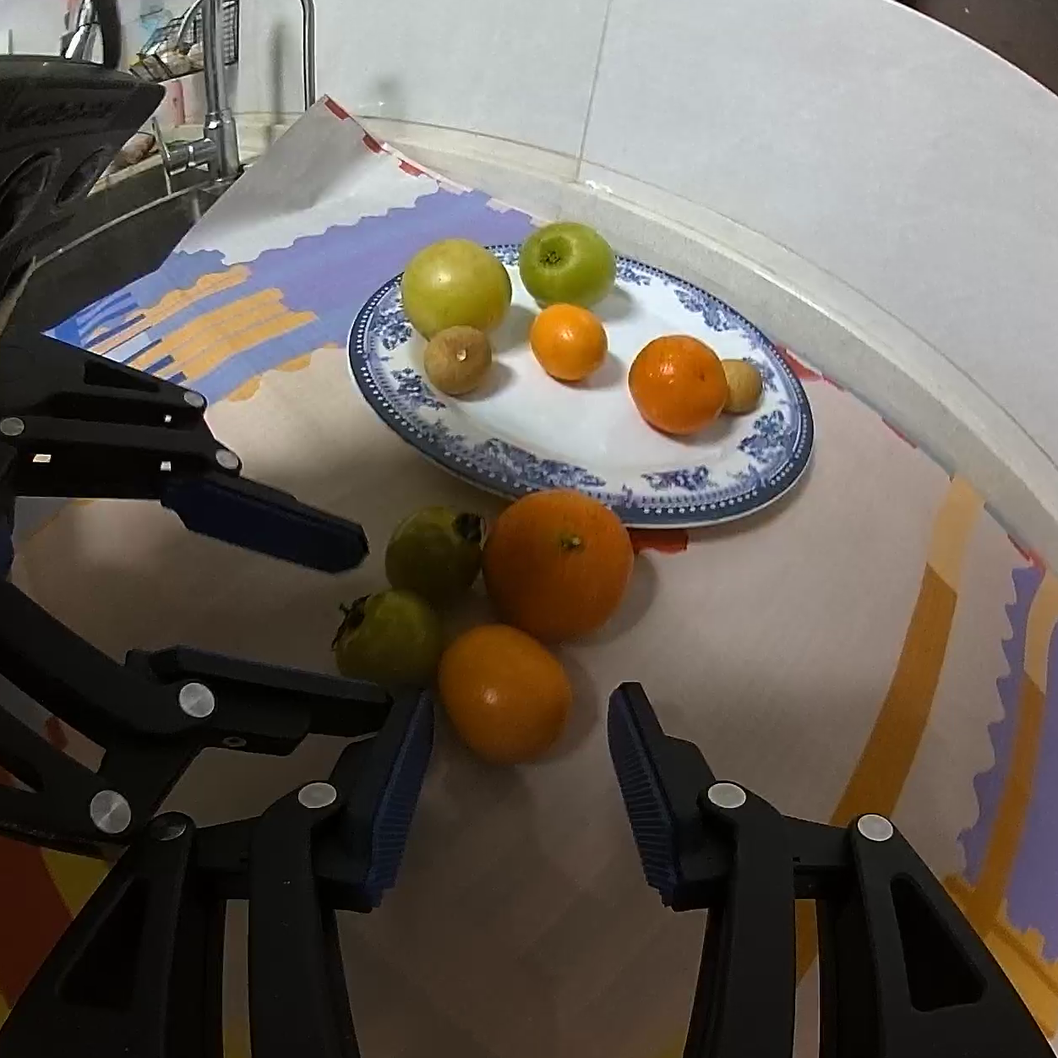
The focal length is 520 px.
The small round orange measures four centimetres across.
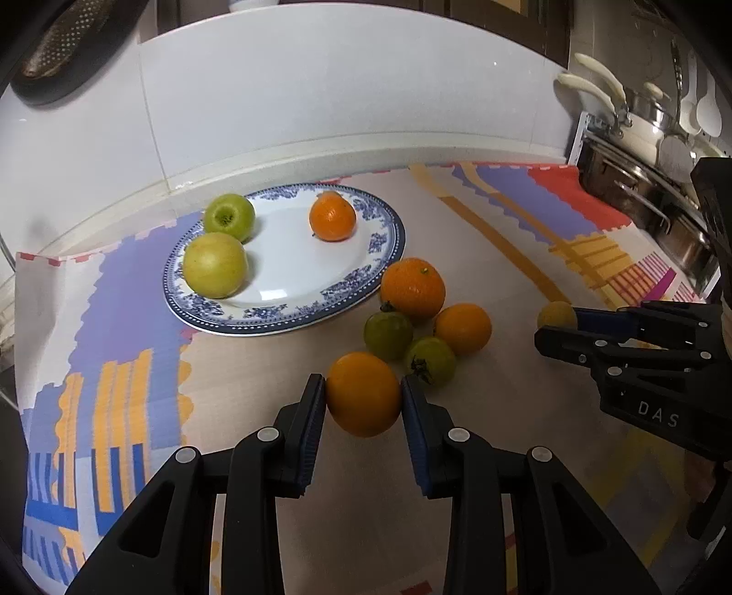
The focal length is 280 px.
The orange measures four centimetres across.
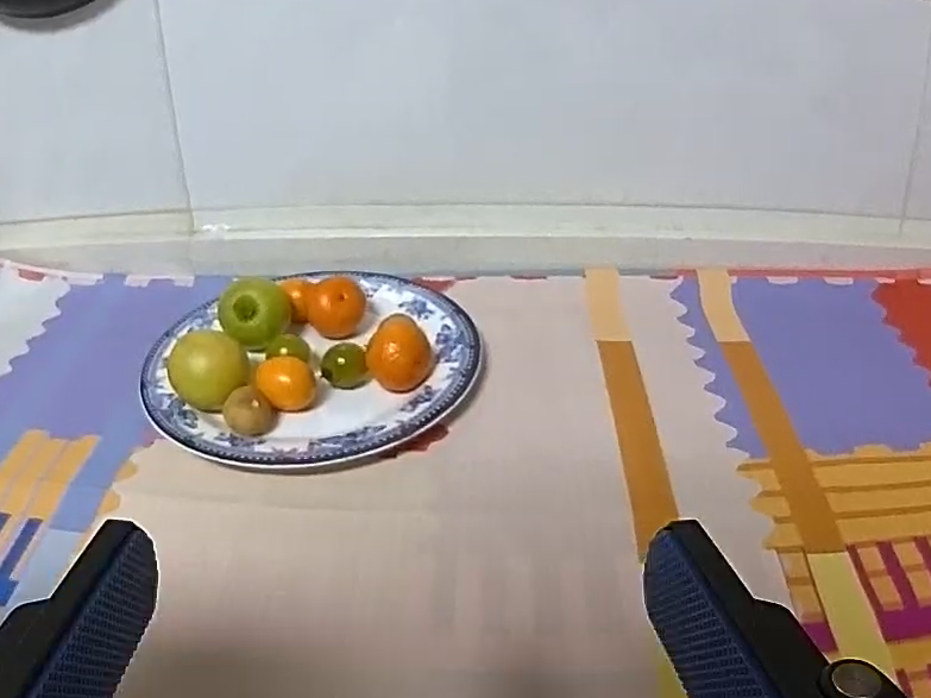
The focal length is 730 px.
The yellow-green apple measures five centimetres across.
